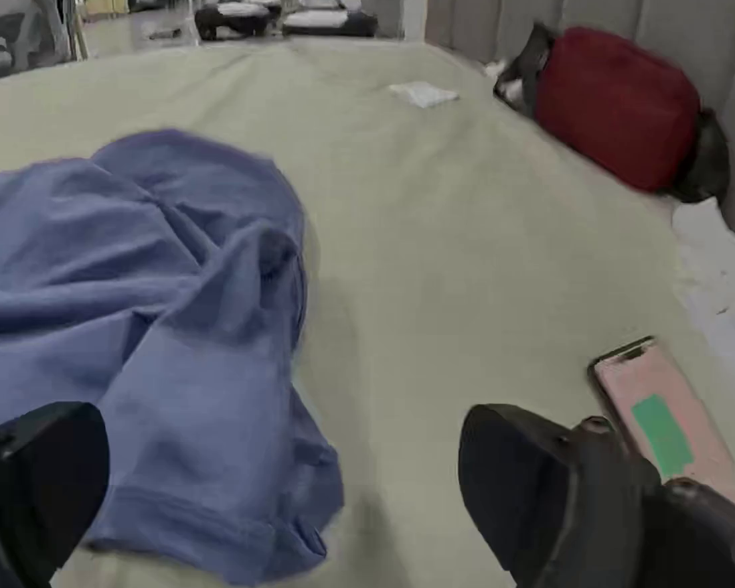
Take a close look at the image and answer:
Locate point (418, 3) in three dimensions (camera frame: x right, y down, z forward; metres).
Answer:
(0.496, -2.140, 2.315)

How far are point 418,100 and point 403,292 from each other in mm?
370

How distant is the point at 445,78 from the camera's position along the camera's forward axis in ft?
1.920

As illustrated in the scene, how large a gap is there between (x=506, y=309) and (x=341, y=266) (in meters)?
0.108

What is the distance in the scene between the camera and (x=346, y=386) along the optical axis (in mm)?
185

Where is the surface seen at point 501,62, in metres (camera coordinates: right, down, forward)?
(0.292, -0.441, 0.645)

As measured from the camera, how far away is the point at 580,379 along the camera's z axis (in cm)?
20.3

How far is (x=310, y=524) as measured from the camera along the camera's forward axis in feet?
0.434

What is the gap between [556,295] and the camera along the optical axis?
24.8 centimetres

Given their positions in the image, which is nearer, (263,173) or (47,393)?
(47,393)

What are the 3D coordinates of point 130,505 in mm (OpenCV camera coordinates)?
(-74, 76, 100)

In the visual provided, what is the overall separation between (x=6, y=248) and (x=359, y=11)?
2.925 meters

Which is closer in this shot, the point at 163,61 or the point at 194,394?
the point at 194,394

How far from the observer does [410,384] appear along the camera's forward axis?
191 millimetres

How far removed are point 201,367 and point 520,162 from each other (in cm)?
38.0

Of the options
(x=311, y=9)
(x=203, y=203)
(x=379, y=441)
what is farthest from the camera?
(x=311, y=9)

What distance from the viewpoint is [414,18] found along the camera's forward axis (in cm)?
240.9

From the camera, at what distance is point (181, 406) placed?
11.2 centimetres

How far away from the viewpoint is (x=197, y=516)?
106 mm

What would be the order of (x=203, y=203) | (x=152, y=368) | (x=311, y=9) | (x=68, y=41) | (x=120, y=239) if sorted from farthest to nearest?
(x=311, y=9) → (x=68, y=41) → (x=203, y=203) → (x=120, y=239) → (x=152, y=368)

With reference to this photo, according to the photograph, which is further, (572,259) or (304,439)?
(572,259)

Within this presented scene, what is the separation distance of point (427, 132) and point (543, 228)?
0.186 m

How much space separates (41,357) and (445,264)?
0.793 feet
